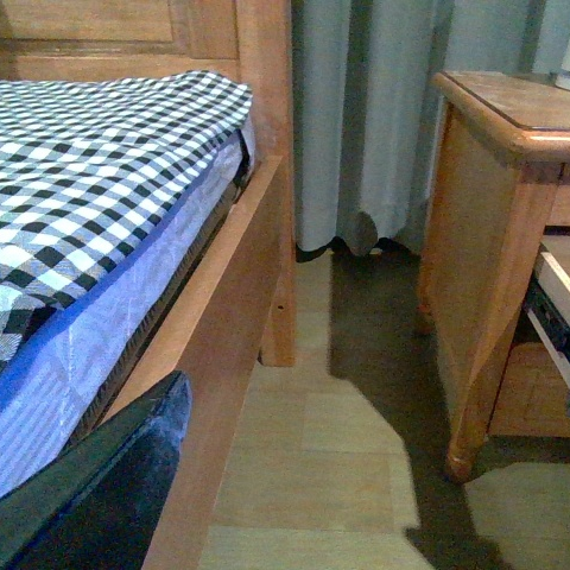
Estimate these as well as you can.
Input: What's the spacing between the jaw tips and the checked bed cover at pixel (75,178)?
Output: 25.8 centimetres in a straight line.
